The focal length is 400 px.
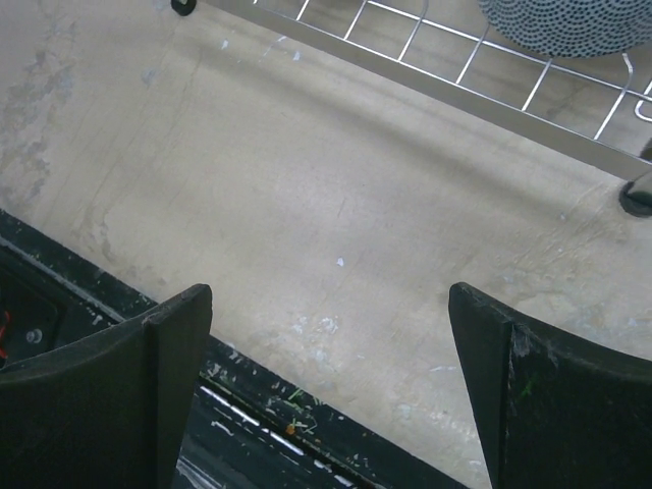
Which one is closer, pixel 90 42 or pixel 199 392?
pixel 199 392

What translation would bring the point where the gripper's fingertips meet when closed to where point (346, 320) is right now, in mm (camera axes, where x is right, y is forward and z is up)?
(11, 134, -34)

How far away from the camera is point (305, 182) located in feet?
0.988

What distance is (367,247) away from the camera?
281mm

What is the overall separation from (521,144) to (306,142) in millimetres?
149

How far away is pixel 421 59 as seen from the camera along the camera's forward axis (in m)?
0.277

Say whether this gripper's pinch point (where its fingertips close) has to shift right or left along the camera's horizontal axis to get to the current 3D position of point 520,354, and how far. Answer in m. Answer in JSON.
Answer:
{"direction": "right", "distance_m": 0.045}

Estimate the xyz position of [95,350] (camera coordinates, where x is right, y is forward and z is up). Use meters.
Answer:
(-0.051, 0.085, -0.022)

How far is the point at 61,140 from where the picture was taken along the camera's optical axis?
0.399 meters

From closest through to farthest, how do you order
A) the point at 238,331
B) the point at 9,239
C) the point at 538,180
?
the point at 538,180, the point at 238,331, the point at 9,239

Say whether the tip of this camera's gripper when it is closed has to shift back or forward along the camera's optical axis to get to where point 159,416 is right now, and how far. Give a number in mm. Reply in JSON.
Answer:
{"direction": "back", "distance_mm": 45}

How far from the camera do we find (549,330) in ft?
0.318

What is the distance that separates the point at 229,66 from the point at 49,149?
22.2cm

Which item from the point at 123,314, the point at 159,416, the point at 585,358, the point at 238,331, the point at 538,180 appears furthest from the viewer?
the point at 123,314

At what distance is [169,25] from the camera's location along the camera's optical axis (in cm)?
35.8

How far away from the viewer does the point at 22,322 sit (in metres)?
0.388

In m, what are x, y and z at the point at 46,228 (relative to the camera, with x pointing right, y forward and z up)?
(-0.289, 0.398, 0.021)

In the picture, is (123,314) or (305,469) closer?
(305,469)

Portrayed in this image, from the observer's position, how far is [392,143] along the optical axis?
279 mm

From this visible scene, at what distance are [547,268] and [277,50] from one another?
0.837 ft

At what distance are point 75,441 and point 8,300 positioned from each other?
1.401 ft

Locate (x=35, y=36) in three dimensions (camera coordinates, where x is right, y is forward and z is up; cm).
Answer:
(-31.8, 42.3, 22.9)

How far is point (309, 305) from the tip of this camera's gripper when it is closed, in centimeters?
14.7

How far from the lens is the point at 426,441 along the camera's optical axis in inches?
10.21

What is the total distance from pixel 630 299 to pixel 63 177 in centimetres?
48.0

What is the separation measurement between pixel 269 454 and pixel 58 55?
1.443 feet

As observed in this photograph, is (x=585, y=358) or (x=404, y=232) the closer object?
(x=585, y=358)
